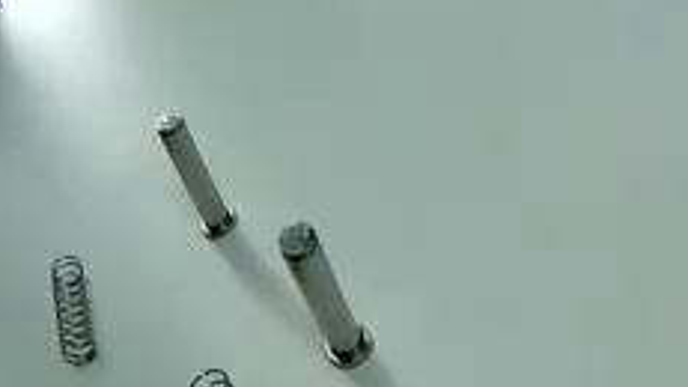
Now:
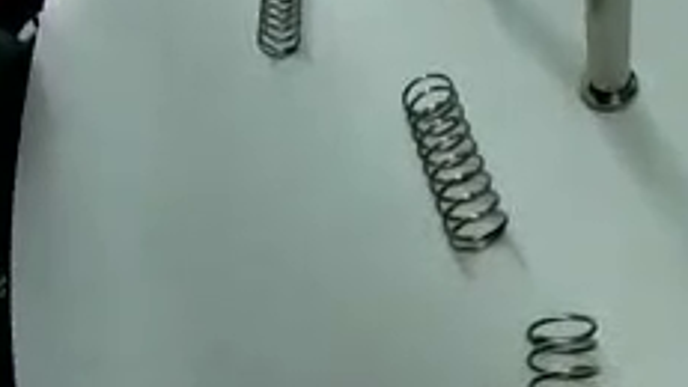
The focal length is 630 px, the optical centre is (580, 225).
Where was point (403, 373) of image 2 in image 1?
out of view
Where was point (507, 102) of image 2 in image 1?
[272, 376]
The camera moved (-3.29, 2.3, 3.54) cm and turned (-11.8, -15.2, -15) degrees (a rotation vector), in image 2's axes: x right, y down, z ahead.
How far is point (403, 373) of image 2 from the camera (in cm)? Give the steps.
Same point in image 1: out of view, so can't triangulate
Depth by eye ~ 13.9 cm
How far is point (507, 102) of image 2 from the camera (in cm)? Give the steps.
Same point in image 1: (272, 376)
Lens distortion: too large to triangulate
Depth by eye ~ 17.8 cm
